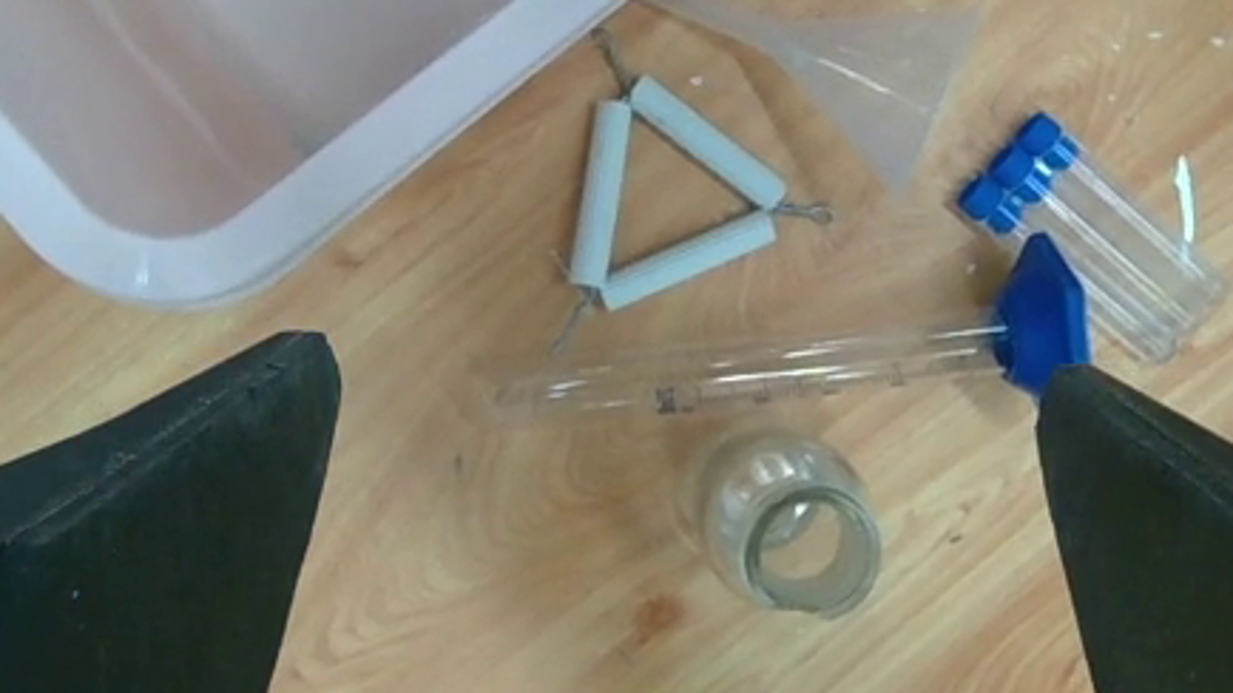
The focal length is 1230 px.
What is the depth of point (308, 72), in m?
0.353
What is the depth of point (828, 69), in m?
0.366
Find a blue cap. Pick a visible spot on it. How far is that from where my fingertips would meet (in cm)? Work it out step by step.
Where the fingertips would meet: pixel (680, 370), depth ≈ 14.9 cm
Blue cap: pixel (1044, 316), depth ≈ 34.0 cm
Forward = object depth - fingertip depth = 34.0 - 14.9 = 19.1 cm
Right of the fingertips ≈ 10.0 cm
Down from the fingertips ≈ 0.9 cm
Distance = √(forward² + right² + down²) = √(19.1² + 10.0² + 0.9²) = 21.6 cm
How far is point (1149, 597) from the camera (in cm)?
11.1
